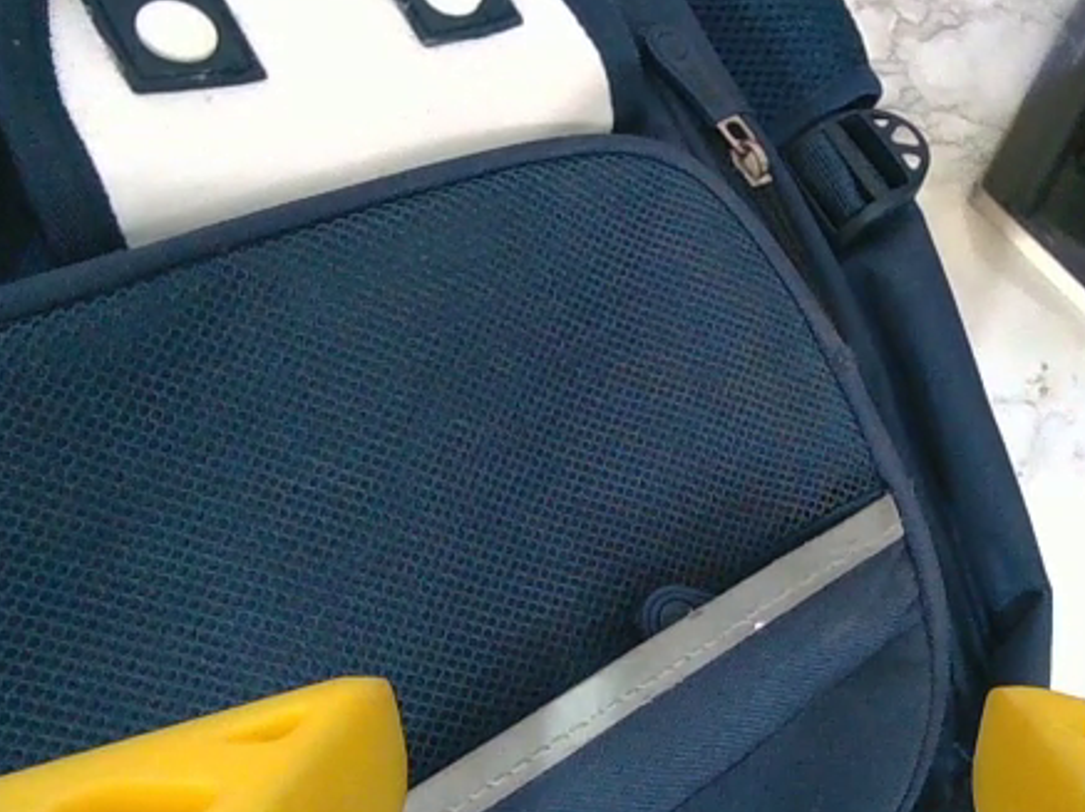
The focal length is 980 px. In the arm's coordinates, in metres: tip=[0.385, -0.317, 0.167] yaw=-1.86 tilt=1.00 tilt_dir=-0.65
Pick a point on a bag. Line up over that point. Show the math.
Bag: at (418, 276)
Where the gripper would land: (464, 769)
Error right in the picture ~ -0.018 m
Error up in the picture ~ 0.086 m
Picture right, in the arm's axes = (cos(yaw), sin(yaw)) = (cos(-1.86), sin(-1.86)) = (-0.285, -0.958)
Picture up, in the arm's axes = (-sin(yaw), cos(yaw)) = (0.958, -0.285)
Move = error right * picture right + error up * picture up = -0.018 * (-0.285, -0.958) + 0.086 * (0.958, -0.285) = (0.088, -0.007) m
Target = tip + move = (0.385, -0.317) + (0.088, -0.007) = (0.473, -0.324) m
Distance to move = sqrt(0.088**2 + (-0.007)**2) = 0.088 m
Lined up before the move (within 0.02 m)? 0.088 >= 0.02, so no
